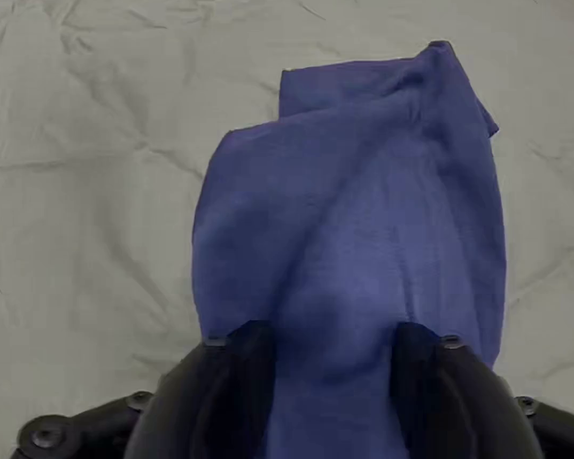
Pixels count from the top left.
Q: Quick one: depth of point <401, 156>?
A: 0.116 meters
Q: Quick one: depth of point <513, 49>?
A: 0.189 meters
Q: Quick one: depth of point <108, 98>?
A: 0.155 meters
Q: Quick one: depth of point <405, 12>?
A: 0.195 meters
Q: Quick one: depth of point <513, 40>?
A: 0.195 meters
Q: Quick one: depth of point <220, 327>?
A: 0.105 meters
